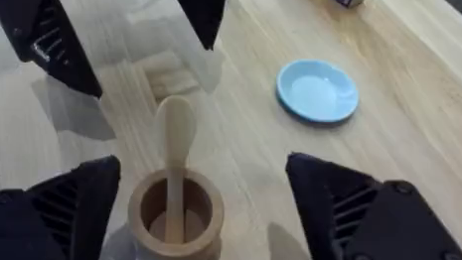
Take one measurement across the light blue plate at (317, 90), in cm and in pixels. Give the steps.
Real size ≈ 7.8 cm
Edge pixels: (279, 72), (354, 110)
Size in pixels = sqrt((354 - 279)^2 + (110 - 72)^2) = 84 px
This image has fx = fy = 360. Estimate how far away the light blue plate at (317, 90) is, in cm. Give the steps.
Distance from the camera = focal length * real size / size in pixels = 360 * 7.8 / 84 = 33.4 cm
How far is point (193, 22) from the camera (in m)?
0.30
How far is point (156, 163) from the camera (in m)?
0.30
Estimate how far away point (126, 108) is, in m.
0.33
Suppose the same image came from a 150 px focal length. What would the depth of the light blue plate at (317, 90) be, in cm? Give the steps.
Distance from the camera = focal length * real size / size in pixels = 150 * 7.8 / 84 = 13.9 cm
